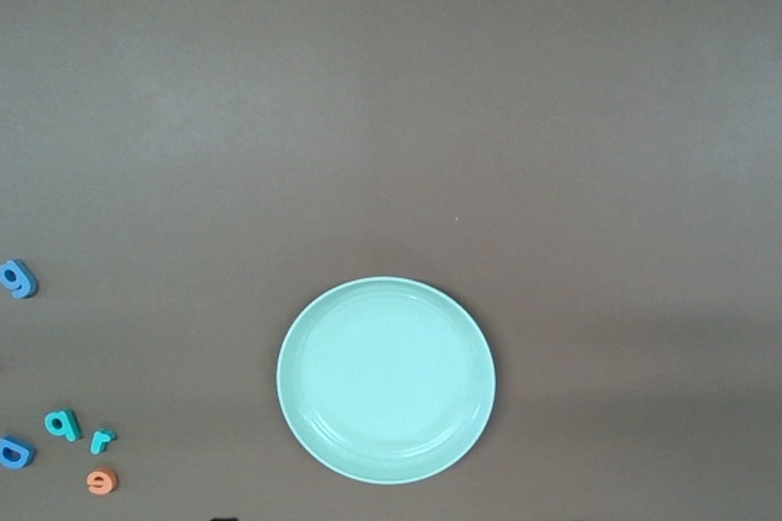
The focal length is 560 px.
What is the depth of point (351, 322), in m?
0.516
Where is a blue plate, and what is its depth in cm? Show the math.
Pixel: (383, 363)
Edges: (278, 380), (495, 380)
Size in pixels = 495 − 278 = 217 px
Physical size ≈ 19.9 cm
Depth = focal length × physical size / size in pixels = 560 × 19.9 / 217 = 51.4 cm
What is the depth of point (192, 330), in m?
0.526
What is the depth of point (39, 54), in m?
0.470
